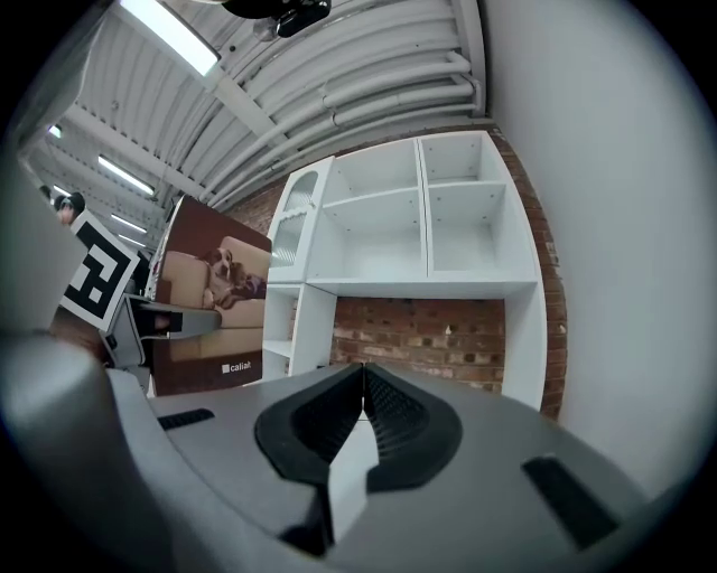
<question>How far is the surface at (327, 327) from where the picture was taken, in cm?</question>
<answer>68.9</answer>
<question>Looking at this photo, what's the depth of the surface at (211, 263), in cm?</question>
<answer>16.9</answer>
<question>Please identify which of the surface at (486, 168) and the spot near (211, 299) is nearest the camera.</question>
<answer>spot near (211, 299)</answer>
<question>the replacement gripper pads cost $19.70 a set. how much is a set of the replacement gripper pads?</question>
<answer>$19.70</answer>
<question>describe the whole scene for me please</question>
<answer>a wide fisheye shot looks past a black gripper at a white hutch with empty shelves, standing in front of a brick wall. to the left there's a big brown panel with a picture of a dog on a couch, plus a black and white square marker. overhead is a white ribbed ceiling with pipes and strip lights.</answer>
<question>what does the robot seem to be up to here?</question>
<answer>nothing clear, gripper closed and empty</answer>
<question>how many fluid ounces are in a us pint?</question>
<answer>there are 16 us fluid ounces in a us pint.</answer>
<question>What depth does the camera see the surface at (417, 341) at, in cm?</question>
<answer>65.4</answer>
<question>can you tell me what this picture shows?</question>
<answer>a fisheye view past a closed black gripper towards an empty white shelving unit against a brick wall.</answer>
